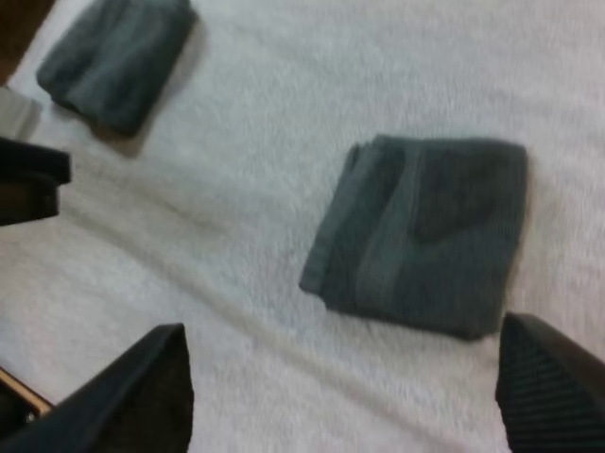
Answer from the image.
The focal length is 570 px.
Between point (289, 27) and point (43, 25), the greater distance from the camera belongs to point (43, 25).
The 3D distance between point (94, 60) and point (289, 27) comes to 21.4 cm.
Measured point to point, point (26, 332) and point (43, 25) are 37.8 cm apart.
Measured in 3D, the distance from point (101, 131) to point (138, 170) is 7.4 cm.
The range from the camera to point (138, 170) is 57.8 cm.
